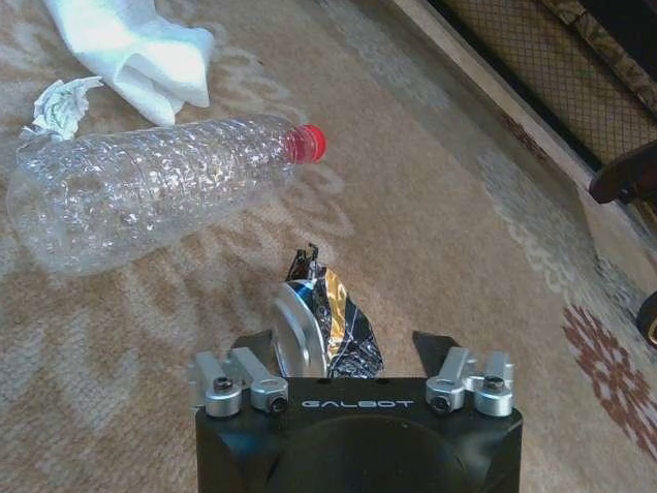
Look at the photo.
the surface at (54,457) compared to the crushed foil scrap at (327,329), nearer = The surface at (54,457)
deeper of the surface at (111,310) and the surface at (54,111) = The surface at (54,111)
the surface at (21,372) vs the surface at (200,308) closest = The surface at (21,372)
camera-to-surface at (183,476) distance = 7.3 in
the surface at (108,326) depth estimate = 8.1 in
the crushed foil scrap at (327,329) → the surface at (21,372) length = 5.5 in
